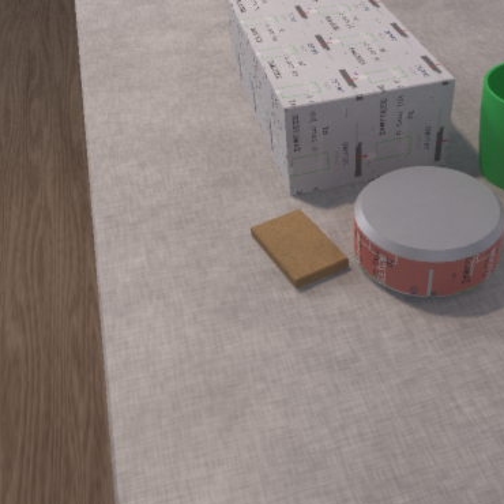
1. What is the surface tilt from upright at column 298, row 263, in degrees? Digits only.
90
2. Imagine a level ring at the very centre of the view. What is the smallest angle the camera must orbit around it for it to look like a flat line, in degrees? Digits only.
41
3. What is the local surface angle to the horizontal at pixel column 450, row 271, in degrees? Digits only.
90
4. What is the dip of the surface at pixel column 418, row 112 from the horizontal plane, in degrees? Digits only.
90
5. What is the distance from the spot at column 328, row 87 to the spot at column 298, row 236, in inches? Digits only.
3.8
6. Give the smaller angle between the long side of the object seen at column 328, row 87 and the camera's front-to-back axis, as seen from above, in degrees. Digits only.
7
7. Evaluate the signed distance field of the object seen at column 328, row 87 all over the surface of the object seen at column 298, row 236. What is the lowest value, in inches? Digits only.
0.9
